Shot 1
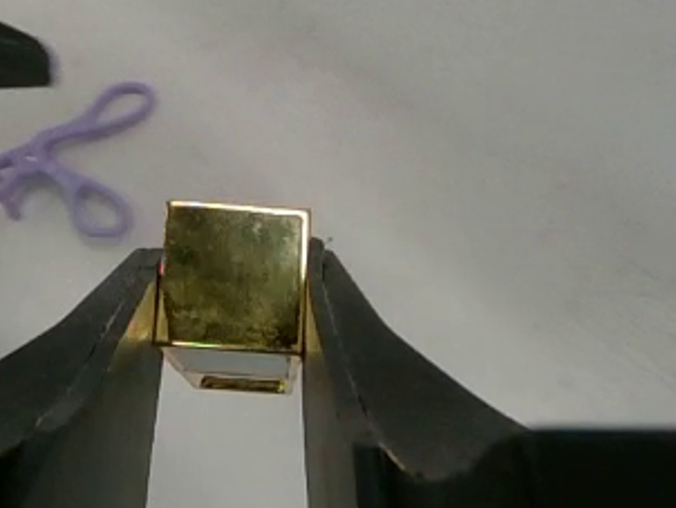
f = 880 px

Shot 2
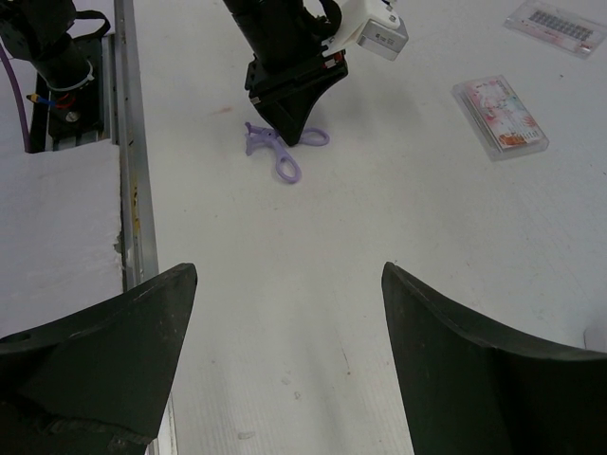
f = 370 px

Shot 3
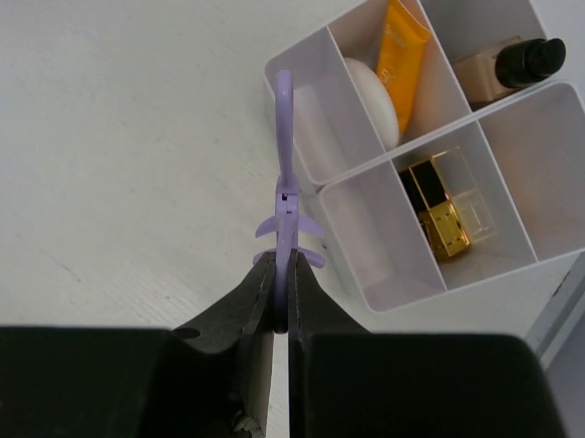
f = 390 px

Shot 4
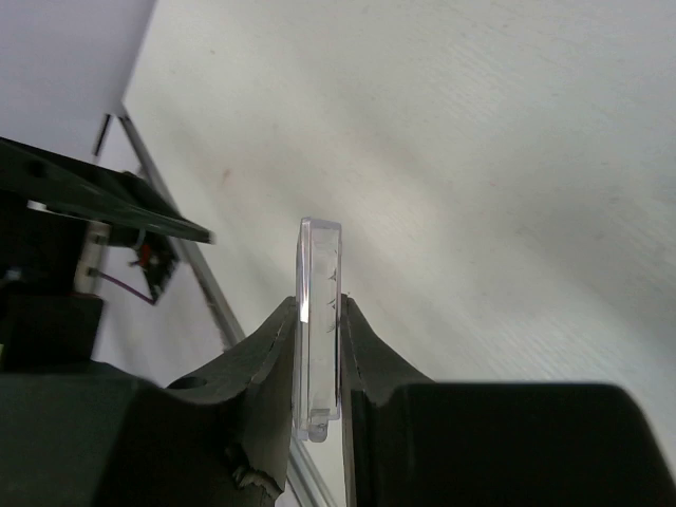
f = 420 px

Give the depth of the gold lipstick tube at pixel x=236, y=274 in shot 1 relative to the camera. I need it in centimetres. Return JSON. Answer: {"estimate_cm": 13.9}
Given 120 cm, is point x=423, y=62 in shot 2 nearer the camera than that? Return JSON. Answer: {"estimate": true}
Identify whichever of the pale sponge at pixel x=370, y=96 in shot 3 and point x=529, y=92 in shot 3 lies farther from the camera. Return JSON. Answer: {"estimate": "pale sponge at pixel x=370, y=96 in shot 3"}
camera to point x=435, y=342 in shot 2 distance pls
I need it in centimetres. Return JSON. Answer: {"estimate_cm": 9.1}
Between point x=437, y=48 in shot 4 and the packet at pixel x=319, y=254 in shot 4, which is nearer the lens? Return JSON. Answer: {"estimate": "packet at pixel x=319, y=254 in shot 4"}
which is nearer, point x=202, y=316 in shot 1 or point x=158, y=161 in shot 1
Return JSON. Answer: {"estimate": "point x=202, y=316 in shot 1"}
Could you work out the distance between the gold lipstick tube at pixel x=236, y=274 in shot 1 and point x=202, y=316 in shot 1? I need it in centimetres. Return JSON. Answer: {"estimate_cm": 0.8}
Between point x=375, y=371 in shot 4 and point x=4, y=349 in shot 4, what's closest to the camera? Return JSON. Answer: {"estimate": "point x=375, y=371 in shot 4"}
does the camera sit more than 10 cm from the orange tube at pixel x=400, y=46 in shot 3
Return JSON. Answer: {"estimate": true}
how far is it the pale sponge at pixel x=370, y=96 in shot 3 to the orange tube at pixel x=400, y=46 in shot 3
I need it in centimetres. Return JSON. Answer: {"estimate_cm": 3.5}
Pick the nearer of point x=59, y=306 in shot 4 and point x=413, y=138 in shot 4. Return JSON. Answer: {"estimate": "point x=59, y=306 in shot 4"}
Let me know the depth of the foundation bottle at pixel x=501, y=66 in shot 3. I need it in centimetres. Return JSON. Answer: {"estimate_cm": 21.5}
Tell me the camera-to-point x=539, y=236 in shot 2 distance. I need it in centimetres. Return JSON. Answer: {"estimate_cm": 36.7}
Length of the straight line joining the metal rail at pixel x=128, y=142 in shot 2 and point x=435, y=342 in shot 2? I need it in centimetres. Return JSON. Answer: {"estimate_cm": 48.7}
